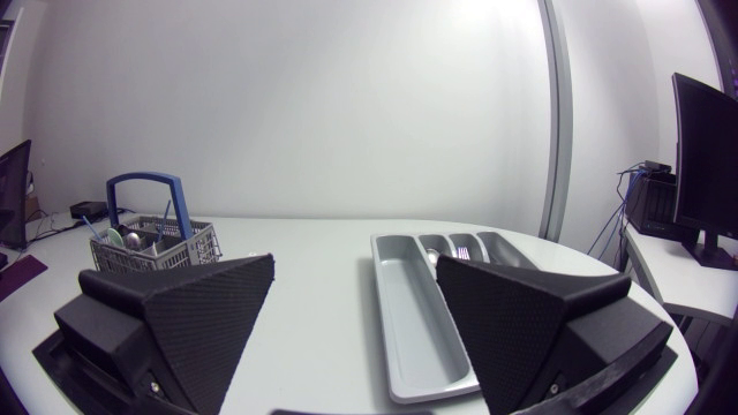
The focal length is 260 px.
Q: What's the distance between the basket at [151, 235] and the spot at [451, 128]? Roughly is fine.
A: The Euclidean distance from the basket at [151, 235] to the spot at [451, 128] measures 812 millimetres.
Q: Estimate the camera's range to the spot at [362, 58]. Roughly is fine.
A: In this image, the depth of the spot at [362, 58] is roughly 718 millimetres.
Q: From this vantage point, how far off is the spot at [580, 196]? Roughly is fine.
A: The estimated depth of the spot at [580, 196] from the camera is 803 millimetres.
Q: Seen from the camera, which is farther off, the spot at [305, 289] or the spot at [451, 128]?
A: Between the spot at [451, 128] and the spot at [305, 289], the one that lies farther from the camera is the spot at [451, 128].
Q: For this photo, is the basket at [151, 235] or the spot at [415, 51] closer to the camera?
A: Comparing the basket at [151, 235] and the spot at [415, 51], the smaller distance from the camera belongs to the basket at [151, 235].
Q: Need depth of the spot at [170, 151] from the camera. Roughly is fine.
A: As far as I can tell, the spot at [170, 151] is 767 millimetres from the camera.
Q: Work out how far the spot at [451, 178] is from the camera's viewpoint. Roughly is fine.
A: Seen from the camera, the spot at [451, 178] lies at a depth of 801 millimetres.
